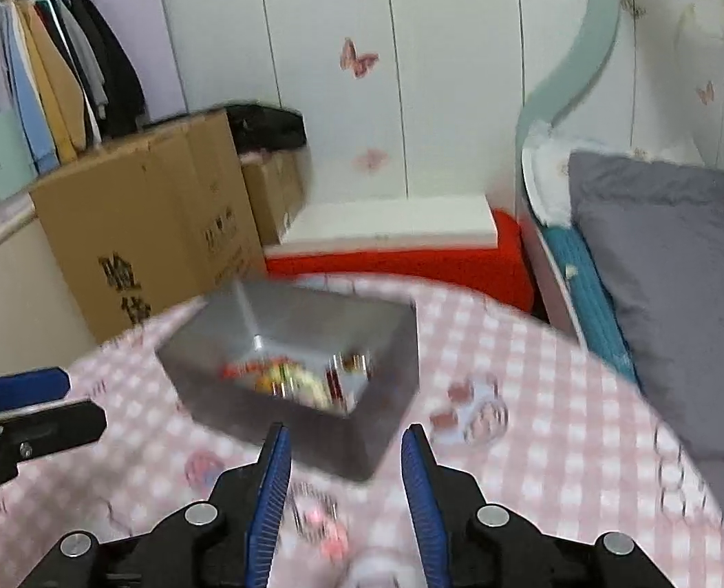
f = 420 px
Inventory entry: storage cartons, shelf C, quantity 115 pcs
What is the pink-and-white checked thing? It is a tablecloth with printed cartoon pictures.
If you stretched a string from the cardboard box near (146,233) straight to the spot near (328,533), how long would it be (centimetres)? 78.5 centimetres
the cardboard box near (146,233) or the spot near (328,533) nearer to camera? The spot near (328,533)
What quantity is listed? 115 pcs
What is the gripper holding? Nothing
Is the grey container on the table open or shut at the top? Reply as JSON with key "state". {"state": "open"}
